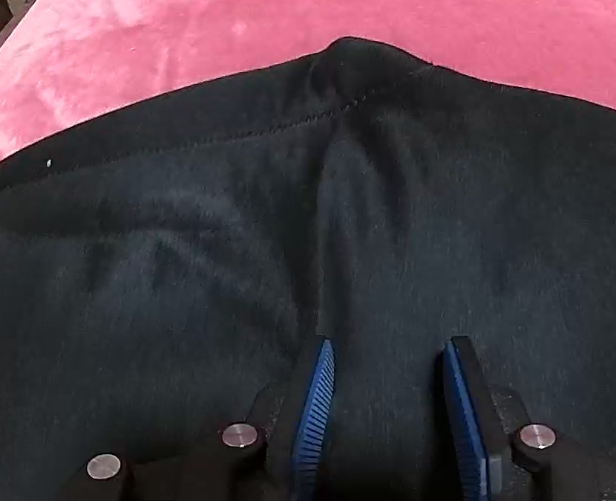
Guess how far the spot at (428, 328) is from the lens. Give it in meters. 0.119 meters
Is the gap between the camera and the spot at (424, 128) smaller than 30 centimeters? yes
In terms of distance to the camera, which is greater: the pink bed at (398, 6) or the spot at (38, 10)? the spot at (38, 10)
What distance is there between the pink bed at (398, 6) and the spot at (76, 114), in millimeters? 196 millimeters
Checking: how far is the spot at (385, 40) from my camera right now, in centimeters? 22.1 centimeters
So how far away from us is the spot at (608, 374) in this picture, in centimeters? 10.8 centimeters
